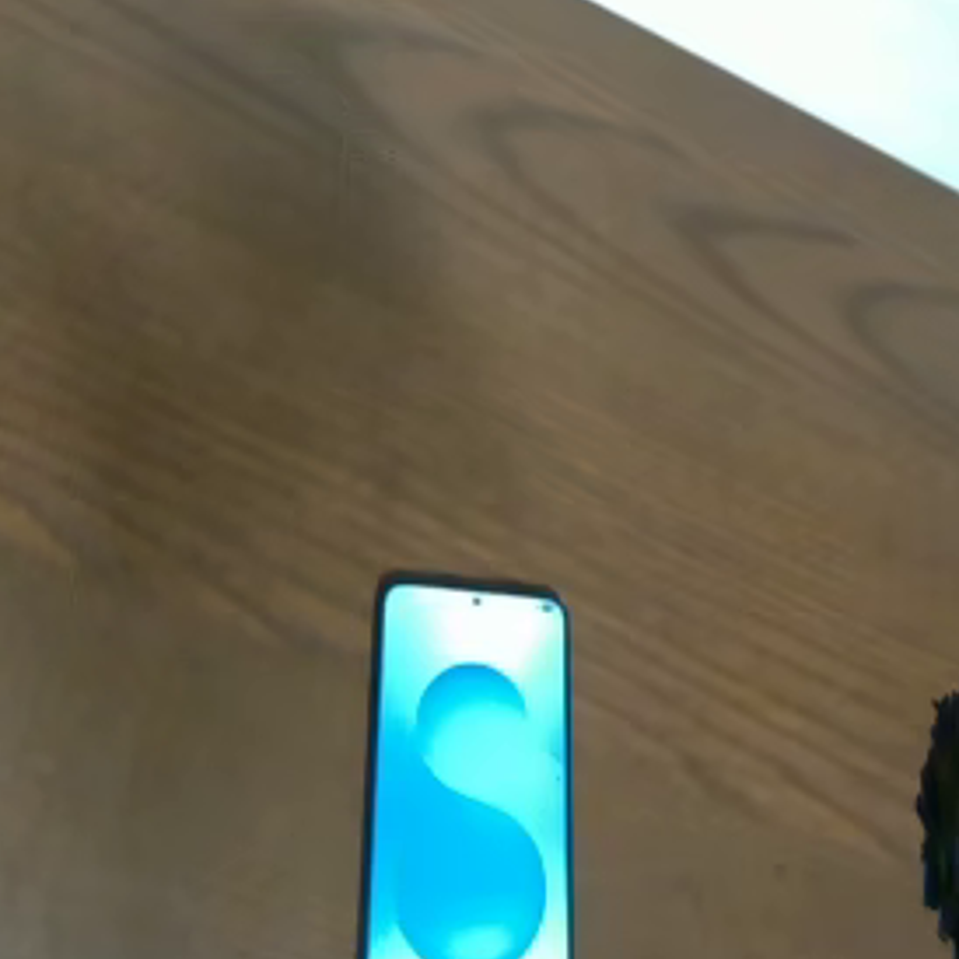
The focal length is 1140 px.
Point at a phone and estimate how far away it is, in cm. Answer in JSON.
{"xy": [463, 841], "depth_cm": 39.0}
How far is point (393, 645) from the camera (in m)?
0.408
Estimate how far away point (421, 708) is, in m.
0.403
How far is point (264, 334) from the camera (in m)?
0.444
